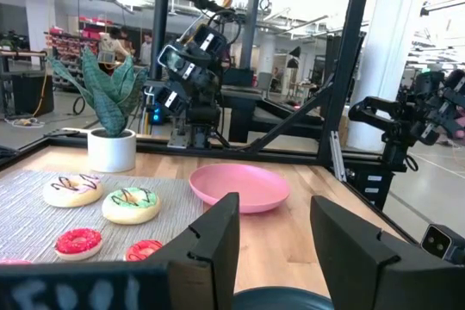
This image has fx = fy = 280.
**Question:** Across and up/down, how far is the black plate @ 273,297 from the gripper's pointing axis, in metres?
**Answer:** Right 0.011 m; down 0.188 m.

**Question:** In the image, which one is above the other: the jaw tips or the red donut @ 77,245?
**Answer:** The jaw tips.

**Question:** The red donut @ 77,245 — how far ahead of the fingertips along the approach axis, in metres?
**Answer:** Approx. 0.173 m.

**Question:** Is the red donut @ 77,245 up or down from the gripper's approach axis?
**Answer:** Down.

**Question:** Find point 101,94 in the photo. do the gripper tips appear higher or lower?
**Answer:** Lower.

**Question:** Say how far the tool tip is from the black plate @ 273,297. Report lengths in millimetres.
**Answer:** Approx. 231 mm.

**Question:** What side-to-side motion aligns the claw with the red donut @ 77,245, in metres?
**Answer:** Left 0.218 m.

